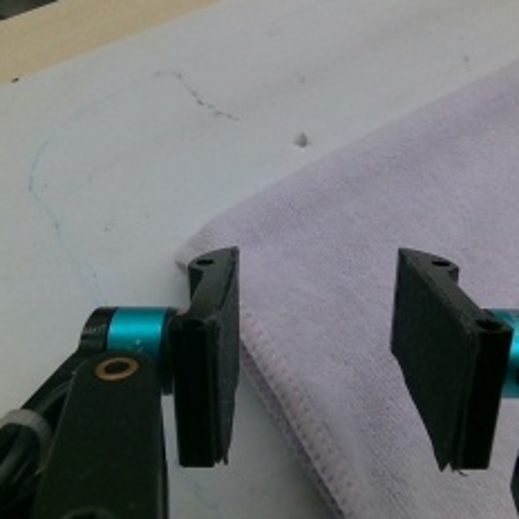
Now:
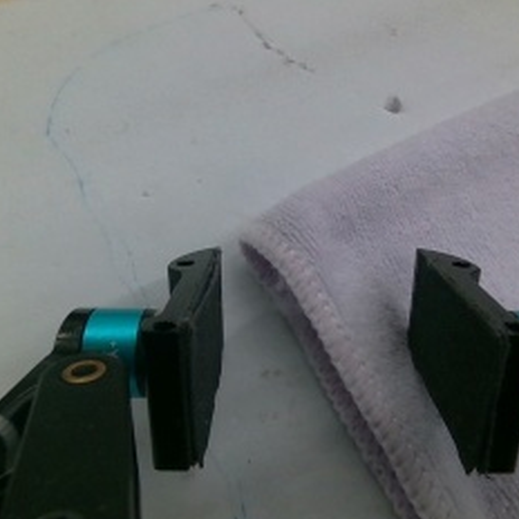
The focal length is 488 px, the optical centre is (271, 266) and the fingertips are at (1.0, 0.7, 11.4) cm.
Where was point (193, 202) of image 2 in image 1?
[143, 233]
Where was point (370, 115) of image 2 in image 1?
[282, 150]
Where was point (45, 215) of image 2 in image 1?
[31, 253]
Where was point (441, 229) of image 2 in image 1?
[332, 234]
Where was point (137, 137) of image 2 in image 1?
[99, 186]
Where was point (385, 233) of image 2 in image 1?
[284, 241]
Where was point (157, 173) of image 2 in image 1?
[115, 212]
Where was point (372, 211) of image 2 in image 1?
[271, 225]
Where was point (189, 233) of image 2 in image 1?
[140, 257]
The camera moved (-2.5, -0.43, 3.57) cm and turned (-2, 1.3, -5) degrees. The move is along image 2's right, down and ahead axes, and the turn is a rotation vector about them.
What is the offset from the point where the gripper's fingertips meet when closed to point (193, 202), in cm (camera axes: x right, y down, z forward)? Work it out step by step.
Same point in image 1: (143, 233)
Lens distortion: small
Corrected for the turn = (143, 233) rotated by (2, -1.3, 5) degrees = (135, 204)
Parallax in x = 135 − 193 = -58 px
Pixels from centre = 135 − 271 = -136 px
Depth = (focal length × move right − pixels from centre × move ahead) ÷ parallax = (488 × (-2.5) − (-136) × 3.57) ÷ (-58) = (-1220 − (-485.52)) ÷ (-58) = -734.48 ÷ (-58) = 12.7 cm
Right of the camera = (x − centre x) × depth ÷ focal length = (193 − 271) × 12.7 ÷ 488 = -2.0 cm
Down from the camera = (y − centre y) × depth ÷ focal length = (202 − 266) × 12.7 ÷ 488 = -1.7 cm
Offset = (right, down, depth) − fingertips = (-2.0, -1.7, 12.7) − (1.0, 0.7, 11.4) = (-3.0, -2.4, 1.3) cm
Is that point where the fingertips would close? no
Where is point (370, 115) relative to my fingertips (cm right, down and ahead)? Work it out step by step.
Same point in image 1: (282, 150)
Lens distortion: small
Corrected for the turn = (282, 150) rotated by (2, -1.3, 5) degrees = (282, 133)
Parallax in x = 282 − 370 = -88 px
Pixels from centre = 282 − 271 = 11 px
Depth = (focal length × move right − pixels from centre × move ahead) ÷ parallax = (488 × (-2.5) − 11 × 3.57) ÷ (-88) = (-1220 − 39.27) ÷ (-88) = -1259.27 ÷ (-88) = 14.3 cm
Right of the camera = (x − centre x) × depth ÷ focal length = (370 − 271) × 14.3 ÷ 488 = 2.9 cm
Down from the camera = (y − centre y) × depth ÷ focal length = (115 − 266) × 14.3 ÷ 488 = -4.4 cm
Offset = (right, down, depth) − fingertips = (2.9, -4.4, 14.3) − (1.0, 0.7, 11.4) = (1.9, -5.1, 2.9) cm
Is that point where the fingertips would close? no
